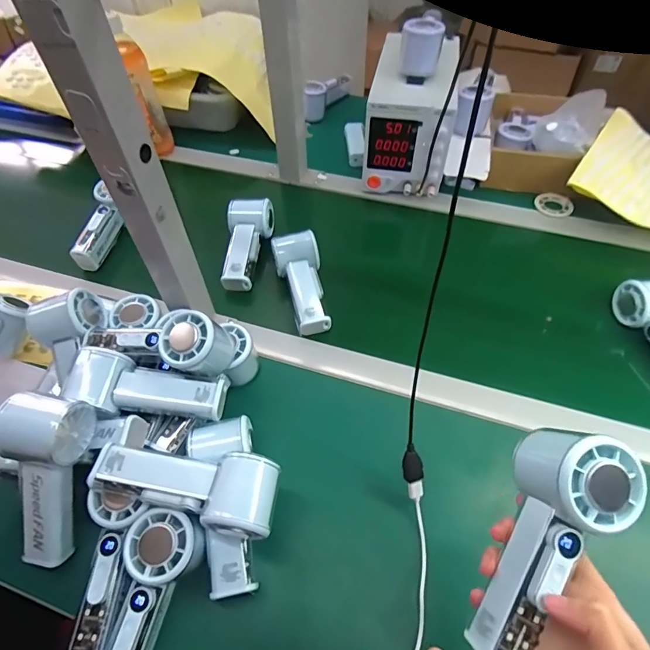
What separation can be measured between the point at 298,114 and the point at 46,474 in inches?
22.71

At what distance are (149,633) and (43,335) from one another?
0.31m

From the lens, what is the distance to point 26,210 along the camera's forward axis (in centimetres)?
93.9

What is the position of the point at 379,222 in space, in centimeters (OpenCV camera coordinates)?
(10.0, -18.8, 77.4)

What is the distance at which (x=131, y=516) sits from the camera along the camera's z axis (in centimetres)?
36.6

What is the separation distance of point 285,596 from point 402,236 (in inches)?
23.76

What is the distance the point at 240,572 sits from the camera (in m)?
0.36

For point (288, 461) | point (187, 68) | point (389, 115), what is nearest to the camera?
point (288, 461)

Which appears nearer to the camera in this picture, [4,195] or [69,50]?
[69,50]

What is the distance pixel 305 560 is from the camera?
0.40 meters

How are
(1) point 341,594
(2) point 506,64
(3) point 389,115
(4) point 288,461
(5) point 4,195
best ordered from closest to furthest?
(1) point 341,594
(4) point 288,461
(3) point 389,115
(5) point 4,195
(2) point 506,64

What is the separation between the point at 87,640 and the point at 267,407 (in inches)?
9.87

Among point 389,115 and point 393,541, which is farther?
point 389,115

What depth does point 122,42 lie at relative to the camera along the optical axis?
65.2 centimetres

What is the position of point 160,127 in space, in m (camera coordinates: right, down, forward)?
(-0.300, -0.359, 0.769)

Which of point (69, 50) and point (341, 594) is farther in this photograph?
point (341, 594)

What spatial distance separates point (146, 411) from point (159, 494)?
0.368 feet

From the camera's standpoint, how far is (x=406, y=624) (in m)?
0.36

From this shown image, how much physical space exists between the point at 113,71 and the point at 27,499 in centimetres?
35.7

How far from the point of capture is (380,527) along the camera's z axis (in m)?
0.41

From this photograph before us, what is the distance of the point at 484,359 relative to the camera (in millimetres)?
913

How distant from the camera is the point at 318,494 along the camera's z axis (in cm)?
44.0

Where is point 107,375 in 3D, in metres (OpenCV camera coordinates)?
(-0.214, 0.049, 0.416)
